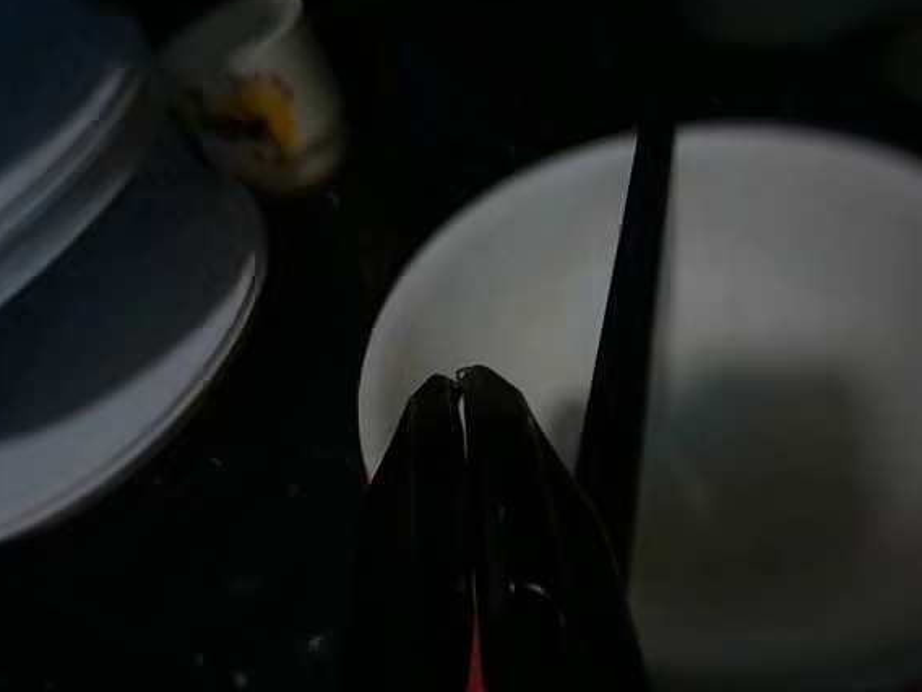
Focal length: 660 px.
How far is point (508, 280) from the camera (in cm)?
21.7
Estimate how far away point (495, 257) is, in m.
0.22
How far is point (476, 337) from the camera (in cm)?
20.4
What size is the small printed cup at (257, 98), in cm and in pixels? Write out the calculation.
Real size ≈ 10.6 cm
Opposite edges: (220, 6), (294, 190)
Apparent size = √((294 - 220)² + (190 - 6)²) = 198 px
